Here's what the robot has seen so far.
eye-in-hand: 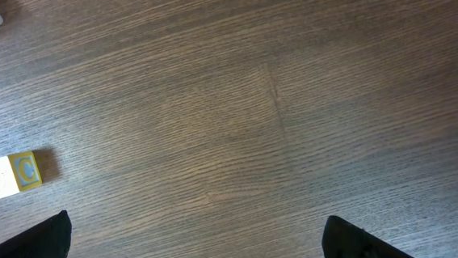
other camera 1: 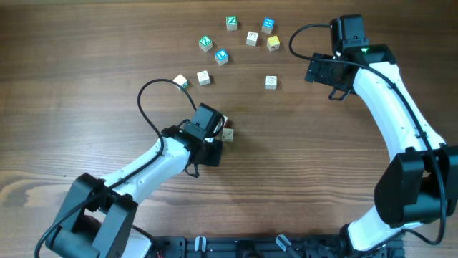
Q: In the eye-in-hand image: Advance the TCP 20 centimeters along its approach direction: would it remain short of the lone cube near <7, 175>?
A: No.
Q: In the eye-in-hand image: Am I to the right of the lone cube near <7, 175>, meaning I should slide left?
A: Yes.
